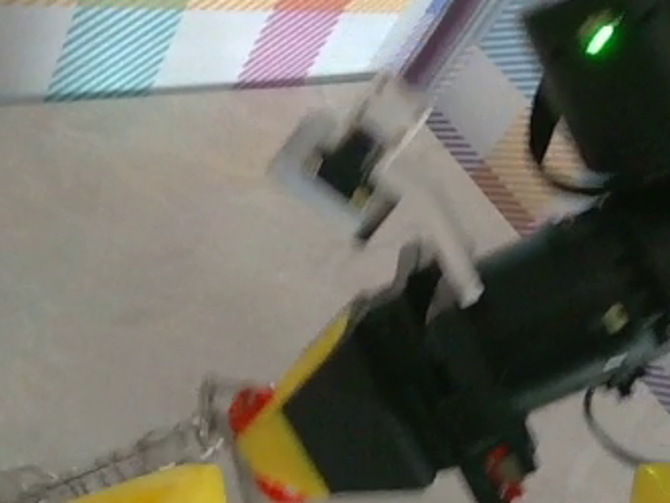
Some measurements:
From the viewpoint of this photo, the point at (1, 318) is 45.8 centimeters away.
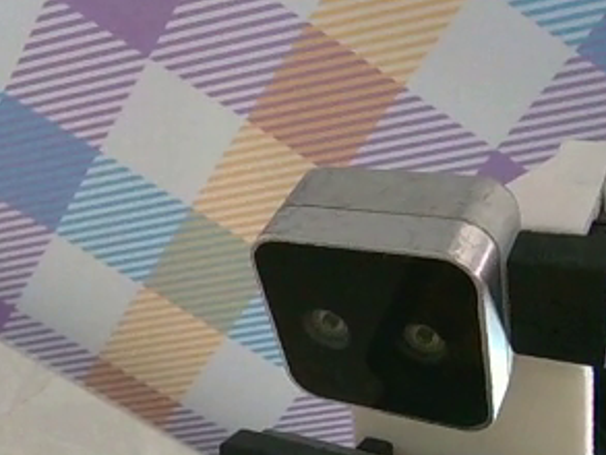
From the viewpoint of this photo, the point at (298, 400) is 74.5 centimeters away.
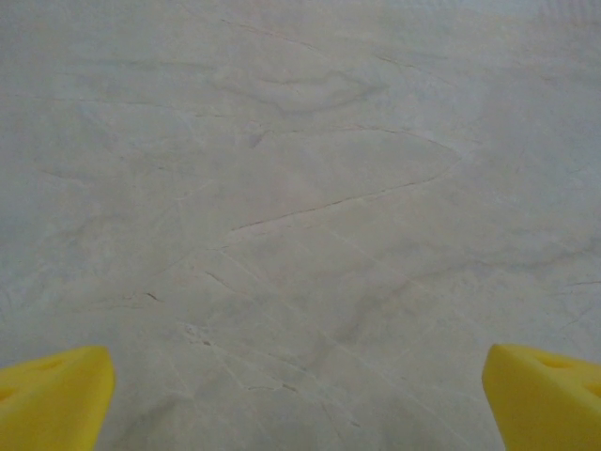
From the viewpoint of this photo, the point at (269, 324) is 13.3 centimeters away.
